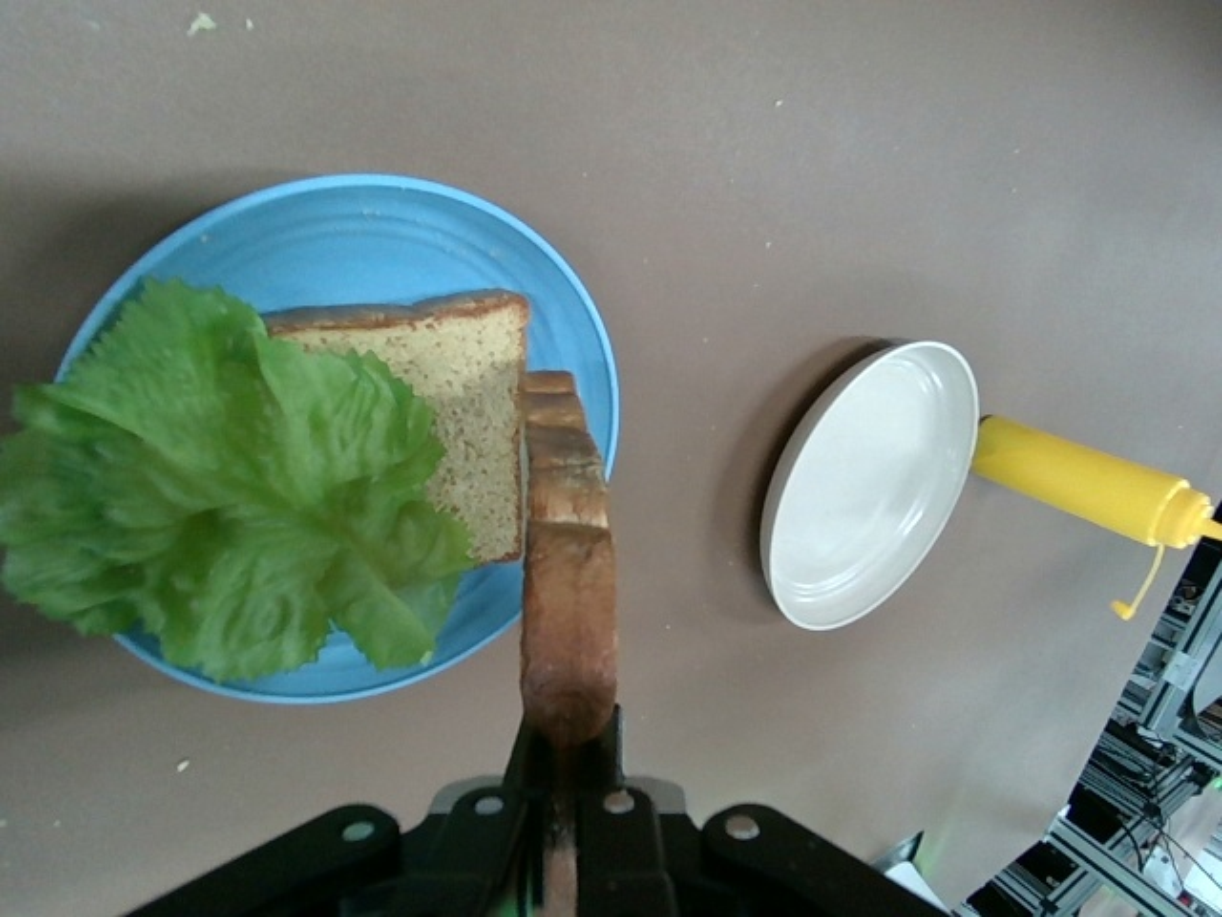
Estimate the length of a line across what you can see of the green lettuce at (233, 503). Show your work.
Physical span ~ 10.9 cm
Opposite edges: (167, 660), (300, 347)
Span in the image = sqrt((300 - 167)**2 + (660 - 347)**2) = 340 px
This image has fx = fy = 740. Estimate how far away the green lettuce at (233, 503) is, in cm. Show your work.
Distance = focal length * physical span / span in the image = 740 * 10.9 / 340 = 23.7 cm
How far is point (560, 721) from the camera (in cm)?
14.1
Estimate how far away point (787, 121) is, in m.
0.351
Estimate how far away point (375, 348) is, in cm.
25.0
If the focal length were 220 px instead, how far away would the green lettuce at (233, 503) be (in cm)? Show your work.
Distance = focal length * physical span / span in the image = 220 * 10.9 / 340 = 7.1 cm
